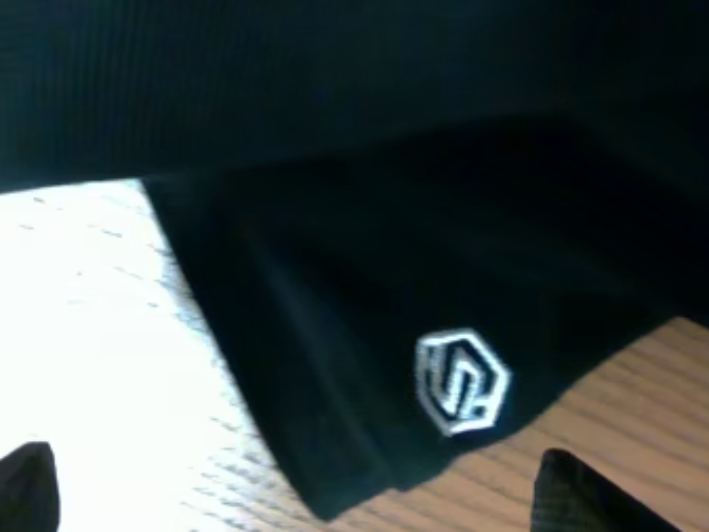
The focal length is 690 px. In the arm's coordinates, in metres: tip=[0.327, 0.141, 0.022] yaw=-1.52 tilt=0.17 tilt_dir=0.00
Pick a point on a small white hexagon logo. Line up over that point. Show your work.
Small white hexagon logo: at (461, 381)
Spot straight below the gripper: (295, 433)
Error right in the image: about 0.026 m
Error up in the image: about 0.012 m
Image right, in the arm's axes = (cos(yaw), sin(yaw)) = (cos(-1.52), sin(-1.52)) = (0.051, -0.999)
Image up, in the arm's axes = (-sin(yaw), cos(yaw)) = (0.999, 0.051)
Move = error right * image right + error up * image up = 0.026 * (0.051, -0.999) + 0.012 * (0.999, 0.051) = (0.013, -0.025) m
Target = tip + move = (0.327, 0.141) + (0.013, -0.025) = (0.340, 0.116) m
Length of the move = sqrt(0.013^2 + (-0.025)^2) = 0.028 m
Already lined up (within 0.02 m)? 0.028 >= 0.02, so no
